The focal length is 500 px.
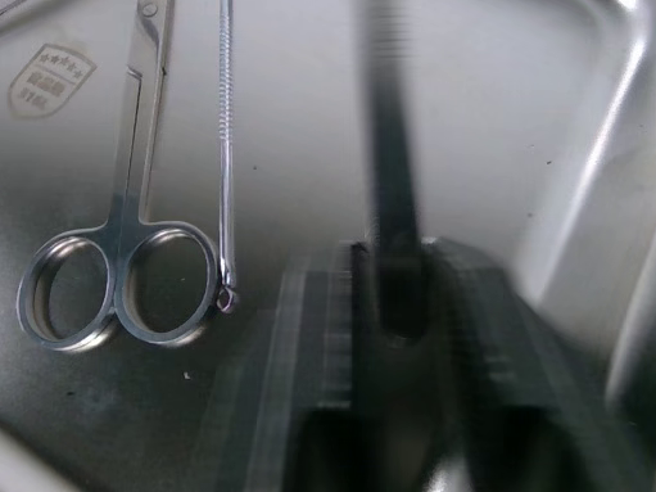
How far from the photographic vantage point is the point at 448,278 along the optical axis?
3.06 inches

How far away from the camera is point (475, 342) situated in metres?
0.07

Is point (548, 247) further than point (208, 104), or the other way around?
point (208, 104)

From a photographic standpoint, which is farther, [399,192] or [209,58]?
[209,58]

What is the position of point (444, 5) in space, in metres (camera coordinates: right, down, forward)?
(0.031, -0.063, 0.129)

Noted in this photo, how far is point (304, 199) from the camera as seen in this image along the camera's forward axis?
0.12 metres

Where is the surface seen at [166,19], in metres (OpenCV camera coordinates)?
(-0.047, -0.065, 0.143)

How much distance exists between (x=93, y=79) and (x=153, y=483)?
0.11 meters

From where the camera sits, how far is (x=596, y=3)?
12.2cm

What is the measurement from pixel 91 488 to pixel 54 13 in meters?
0.13

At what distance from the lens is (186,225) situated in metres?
0.12

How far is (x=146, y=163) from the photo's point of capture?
0.13 metres

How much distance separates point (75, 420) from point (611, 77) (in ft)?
0.48

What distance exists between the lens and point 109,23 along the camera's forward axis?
0.15 metres

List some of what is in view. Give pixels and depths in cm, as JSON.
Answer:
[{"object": "scissors", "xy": [122, 252], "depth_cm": 12.3}, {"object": "metal tray", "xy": [596, 84], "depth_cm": 11.7}]

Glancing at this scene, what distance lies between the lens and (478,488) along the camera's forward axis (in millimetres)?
63

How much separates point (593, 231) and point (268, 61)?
0.295 ft

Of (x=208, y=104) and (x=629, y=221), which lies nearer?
(x=629, y=221)
